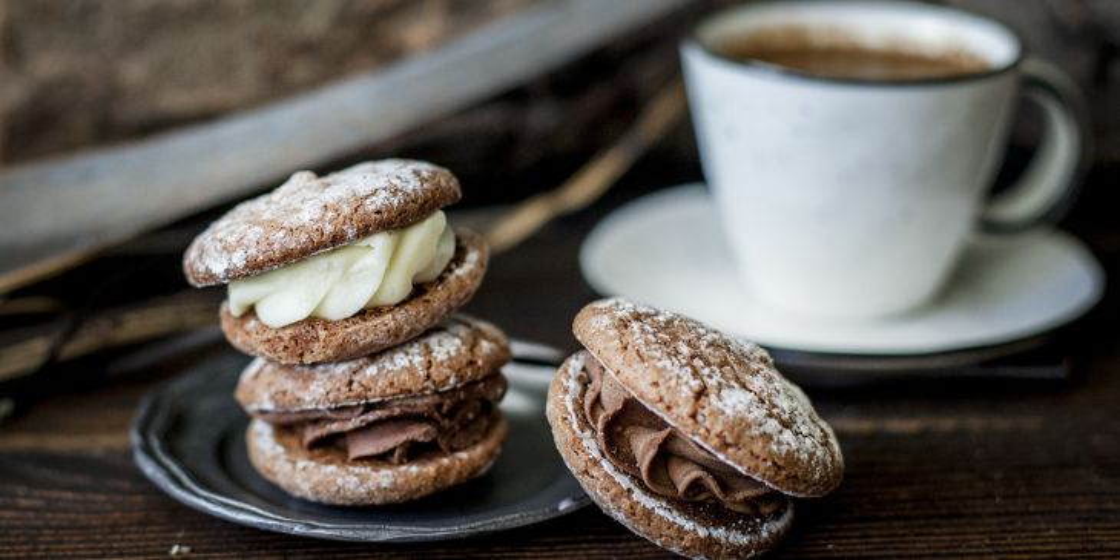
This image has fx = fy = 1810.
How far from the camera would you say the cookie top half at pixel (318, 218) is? About 41.6 centimeters.
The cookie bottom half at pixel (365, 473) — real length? 5.6 centimeters, roughly.
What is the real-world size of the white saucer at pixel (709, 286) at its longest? close to 16.2 centimeters
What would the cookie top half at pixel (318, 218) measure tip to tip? It measures roughly 6.6 centimeters.
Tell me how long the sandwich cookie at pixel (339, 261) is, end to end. Looks like 6.8 centimeters.
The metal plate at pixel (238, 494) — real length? Probably 11.0 centimeters.
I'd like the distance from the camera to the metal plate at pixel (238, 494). Estimated at 43.6 centimeters.
